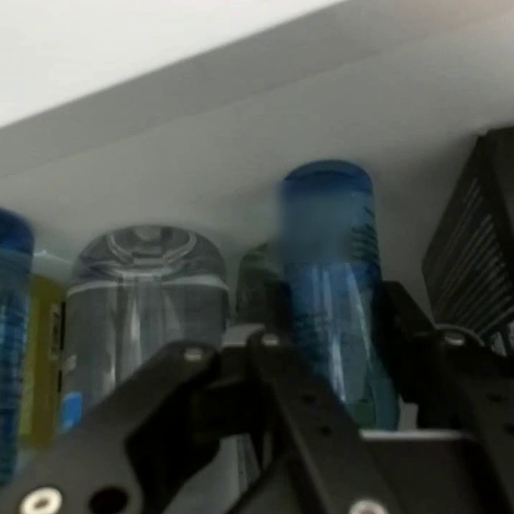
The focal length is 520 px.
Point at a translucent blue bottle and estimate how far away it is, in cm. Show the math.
Pixel: (330, 245)
Endpoints: (291, 303), (373, 293)
Size in pixels = √((373 - 291)² + (303 - 293)²) = 83 px
Physical size ≈ 2.4 cm
Distance from the camera = focal length · physical size / size in pixels = 520 · 2.4 / 83 = 15.0 cm
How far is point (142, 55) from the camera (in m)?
0.128
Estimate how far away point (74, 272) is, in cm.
20.9
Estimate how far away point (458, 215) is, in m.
0.186
